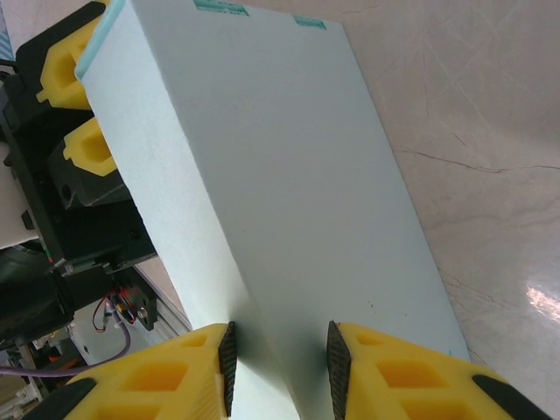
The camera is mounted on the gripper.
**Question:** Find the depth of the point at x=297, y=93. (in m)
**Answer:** The camera is 0.109 meters from the point at x=297, y=93.

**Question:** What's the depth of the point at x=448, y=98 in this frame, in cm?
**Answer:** Roughly 12.9 centimeters.

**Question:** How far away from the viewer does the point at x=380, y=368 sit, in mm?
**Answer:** I'd say 67 millimeters.

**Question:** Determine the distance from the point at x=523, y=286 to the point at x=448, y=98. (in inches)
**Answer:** That's roughly 3.1 inches.

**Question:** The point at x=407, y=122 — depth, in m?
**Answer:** Depth: 0.143 meters.

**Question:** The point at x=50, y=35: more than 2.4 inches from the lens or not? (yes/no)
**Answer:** yes

